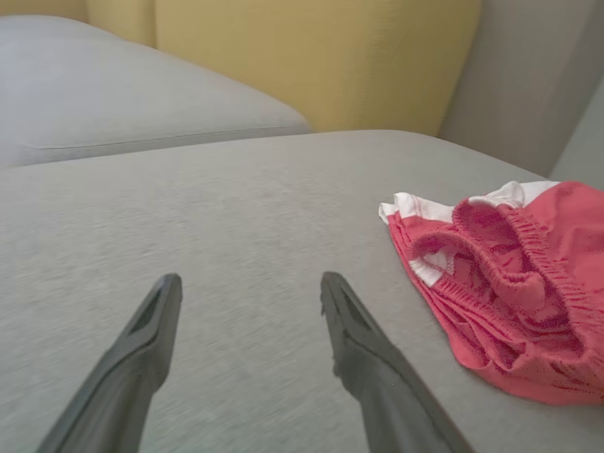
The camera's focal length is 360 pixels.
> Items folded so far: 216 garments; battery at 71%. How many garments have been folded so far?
216 garments
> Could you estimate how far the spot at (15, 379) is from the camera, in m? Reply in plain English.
It's 0.124m away.
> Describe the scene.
A crumpled garment with gathered, elastic-looking seams lies on a flat grey surface, on the right side of the view. Two dark gripper fingers reach in from the bottom edge. Behind are a pale grey cushion-like shape and a yellow upright panel or cushion.
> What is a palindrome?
A palindrome is a word or phrase that reads the same forwards and backwards, such as "level".
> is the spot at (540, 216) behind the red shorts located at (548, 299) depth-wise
Yes.
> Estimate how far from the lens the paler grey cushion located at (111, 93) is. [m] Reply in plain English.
The depth is 0.601m.
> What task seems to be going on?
Probably picking up or handling clothing
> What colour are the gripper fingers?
Dark grey
